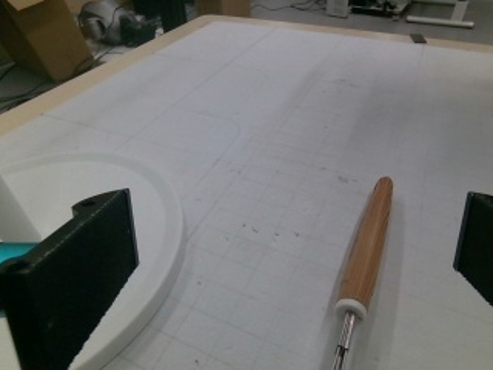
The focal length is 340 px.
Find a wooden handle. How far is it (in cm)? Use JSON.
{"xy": [361, 276], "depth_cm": 18.3}
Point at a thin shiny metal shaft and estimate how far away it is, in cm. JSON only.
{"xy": [348, 319], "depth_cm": 17.0}
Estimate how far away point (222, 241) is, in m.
0.23
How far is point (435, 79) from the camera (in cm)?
43.5
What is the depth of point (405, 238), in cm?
23.3
